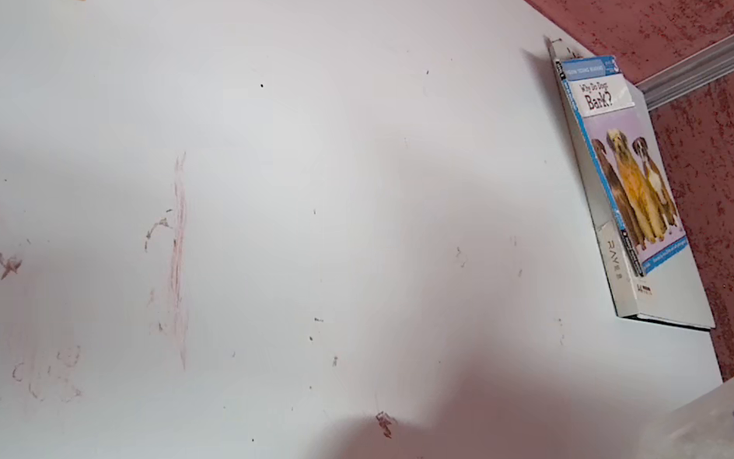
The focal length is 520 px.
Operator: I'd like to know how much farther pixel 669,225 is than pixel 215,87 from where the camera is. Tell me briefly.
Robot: Pixel 669,225 is farther by 362 mm.
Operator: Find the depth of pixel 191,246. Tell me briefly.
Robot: Approximately 270 mm.
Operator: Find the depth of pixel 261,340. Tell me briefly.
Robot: 283 mm from the camera.
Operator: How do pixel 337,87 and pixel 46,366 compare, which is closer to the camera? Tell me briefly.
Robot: Pixel 46,366, it seems.
